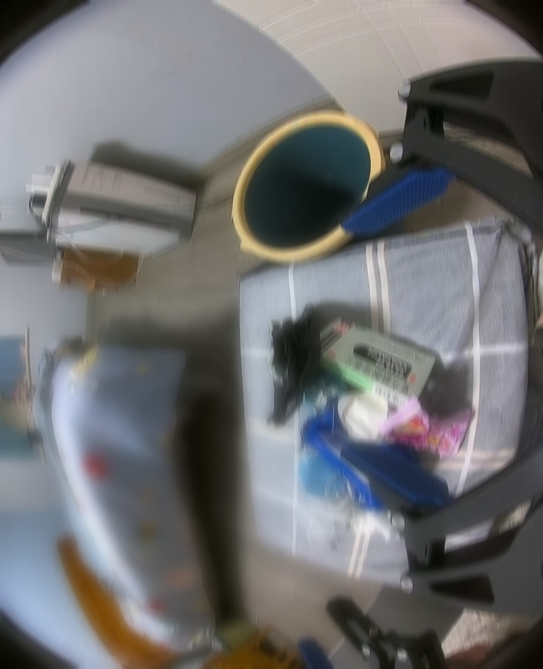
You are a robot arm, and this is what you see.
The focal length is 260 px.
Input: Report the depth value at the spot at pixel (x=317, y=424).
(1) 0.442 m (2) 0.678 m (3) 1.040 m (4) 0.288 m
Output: 4
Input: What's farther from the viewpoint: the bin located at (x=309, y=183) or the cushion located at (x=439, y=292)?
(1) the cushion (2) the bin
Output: 2
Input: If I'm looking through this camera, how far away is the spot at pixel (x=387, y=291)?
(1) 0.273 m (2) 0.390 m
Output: 1
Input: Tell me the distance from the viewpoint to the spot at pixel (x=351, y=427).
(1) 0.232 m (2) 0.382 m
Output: 1
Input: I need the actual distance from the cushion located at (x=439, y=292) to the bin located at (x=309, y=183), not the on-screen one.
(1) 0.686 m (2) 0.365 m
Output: 2
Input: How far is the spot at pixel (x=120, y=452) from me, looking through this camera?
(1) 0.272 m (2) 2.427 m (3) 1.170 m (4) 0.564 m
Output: 4
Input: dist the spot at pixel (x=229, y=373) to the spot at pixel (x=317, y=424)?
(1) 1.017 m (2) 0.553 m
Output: 2
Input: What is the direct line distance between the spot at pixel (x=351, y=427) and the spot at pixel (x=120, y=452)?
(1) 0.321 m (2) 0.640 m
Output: 2
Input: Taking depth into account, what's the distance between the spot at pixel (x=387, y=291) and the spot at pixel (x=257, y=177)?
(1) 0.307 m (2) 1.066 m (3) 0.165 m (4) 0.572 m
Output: 1
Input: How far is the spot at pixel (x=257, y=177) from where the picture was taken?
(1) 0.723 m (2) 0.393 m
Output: 2
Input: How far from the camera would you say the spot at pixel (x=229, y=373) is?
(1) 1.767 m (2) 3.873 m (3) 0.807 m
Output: 3
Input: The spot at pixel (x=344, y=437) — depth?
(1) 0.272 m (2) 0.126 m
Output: 1
